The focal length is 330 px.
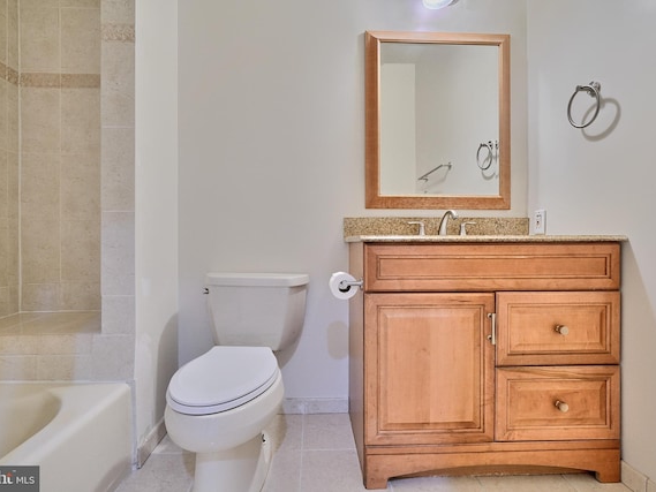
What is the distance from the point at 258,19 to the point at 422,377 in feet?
5.85

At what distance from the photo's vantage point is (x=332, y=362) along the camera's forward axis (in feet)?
5.53

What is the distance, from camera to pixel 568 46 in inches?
56.2

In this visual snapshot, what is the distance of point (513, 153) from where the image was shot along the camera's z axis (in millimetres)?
1724

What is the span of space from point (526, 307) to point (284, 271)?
1.04 m

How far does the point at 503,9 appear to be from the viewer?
171 cm

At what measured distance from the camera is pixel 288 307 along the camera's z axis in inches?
57.1

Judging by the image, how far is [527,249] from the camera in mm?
1146

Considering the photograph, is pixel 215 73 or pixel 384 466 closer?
pixel 384 466

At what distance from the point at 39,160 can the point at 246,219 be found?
42.3 inches

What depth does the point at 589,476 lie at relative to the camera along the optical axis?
1206 millimetres

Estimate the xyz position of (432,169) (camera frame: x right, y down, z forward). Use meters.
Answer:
(0.53, -0.38, 1.68)

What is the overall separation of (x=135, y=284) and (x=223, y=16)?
135cm

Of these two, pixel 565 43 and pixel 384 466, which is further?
pixel 565 43

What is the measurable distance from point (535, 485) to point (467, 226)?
1079 mm

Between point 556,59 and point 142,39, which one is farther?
point 556,59

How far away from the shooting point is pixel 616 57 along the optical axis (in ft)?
3.91

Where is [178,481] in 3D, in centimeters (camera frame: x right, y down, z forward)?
(-53, 84, 119)

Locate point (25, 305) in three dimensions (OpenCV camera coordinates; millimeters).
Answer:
(-1515, 301, 1673)

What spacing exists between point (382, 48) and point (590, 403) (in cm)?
173

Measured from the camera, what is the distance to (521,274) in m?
1.15
